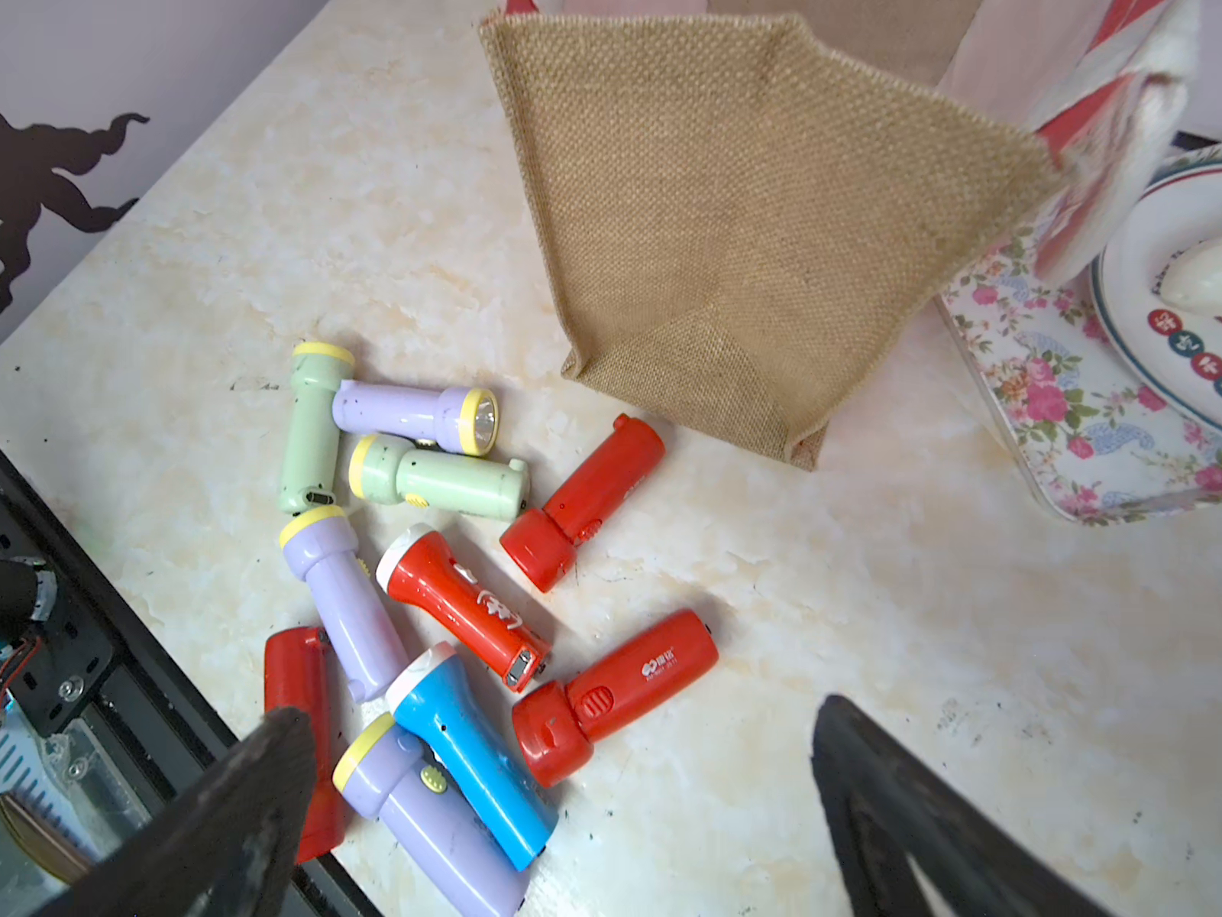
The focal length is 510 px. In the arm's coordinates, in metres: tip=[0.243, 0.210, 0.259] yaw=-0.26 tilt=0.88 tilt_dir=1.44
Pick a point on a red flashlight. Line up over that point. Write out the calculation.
Red flashlight: pixel (568, 717)
Where the gripper would land: (623, 699)
Error right in the picture ≈ -0.031 m
Error up in the picture ≈ -0.009 m
Picture right, in the arm's axes = (cos(yaw), sin(yaw)) = (cos(-0.26), sin(-0.26)) = (0.966, -0.257)
Picture up, in the arm's axes = (-sin(yaw), cos(yaw)) = (0.257, 0.966)
Move = error right × picture right + error up × picture up = -0.031 × (0.966, -0.257) + (-0.009) × (0.257, 0.966) = (-0.032, -0.001) m
Goal = tip + move = (0.243, 0.210) + (-0.032, -0.001) = (0.211, 0.209) m
Length of the move = √((-0.032)² + (-0.001)²) = 0.032 m
Lined up before the move (within 0.02 m)? 0.032 ≥ 0.02, so no
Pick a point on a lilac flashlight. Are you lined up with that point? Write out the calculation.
Lilac flashlight: pixel (451, 418)
Where the gripper would land: (623, 699)
Error right in the picture ≈ -0.111 m
Error up in the picture ≈ 0.162 m
Picture right, in the arm's axes = (cos(yaw), sin(yaw)) = (cos(-0.26), sin(-0.26)) = (0.966, -0.257)
Picture up, in the arm's axes = (-sin(yaw), cos(yaw)) = (0.257, 0.966)
Move = error right × picture right + error up × picture up = -0.111 × (0.966, -0.257) + 0.162 × (0.257, 0.966) = (-0.066, 0.185) m
Goal = tip + move = (0.243, 0.210) + (-0.066, 0.185) = (0.177, 0.395) m
Length of the move = √((-0.066)² + 0.185²) = 0.196 m
Lined up (within 0.02 m)? 0.196 ≥ 0.02, so no
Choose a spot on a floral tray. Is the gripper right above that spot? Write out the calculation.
Floral tray: pixel (1118, 460)
Where the gripper would land: (623, 699)
Error right in the picture ≈ 0.307 m
Error up in the picture ≈ 0.128 m
Picture right, in the arm's axes = (cos(yaw), sin(yaw)) = (cos(-0.26), sin(-0.26)) = (0.966, -0.257)
Picture up, in the arm's axes = (-sin(yaw), cos(yaw)) = (0.257, 0.966)
Move = error right × picture right + error up × picture up = 0.307 × (0.966, -0.257) + 0.128 × (0.257, 0.966) = (0.329, 0.045) m
Goal = tip + move = (0.243, 0.210) + (0.329, 0.045) = (0.572, 0.255) m
Length of the move = √(0.329² + 0.045²) = 0.332 m
Lined up (within 0.02 m)? 0.332 ≥ 0.02, so no
